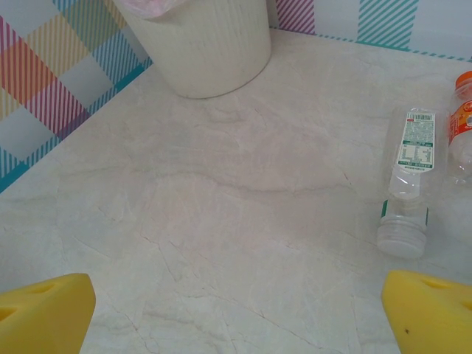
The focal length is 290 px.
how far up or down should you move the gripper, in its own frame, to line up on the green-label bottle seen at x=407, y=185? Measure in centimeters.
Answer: 5.9 cm down.
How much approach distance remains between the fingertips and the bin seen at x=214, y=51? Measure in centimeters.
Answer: 42.0 cm.
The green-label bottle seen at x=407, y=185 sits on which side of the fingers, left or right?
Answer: Right.
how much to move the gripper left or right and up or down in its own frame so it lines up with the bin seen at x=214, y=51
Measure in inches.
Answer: 1.2 in left and 2.0 in up.
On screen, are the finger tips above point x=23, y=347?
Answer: Yes.
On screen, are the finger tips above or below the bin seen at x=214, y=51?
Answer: Below.
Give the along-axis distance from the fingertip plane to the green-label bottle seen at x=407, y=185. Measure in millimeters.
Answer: 183 mm.
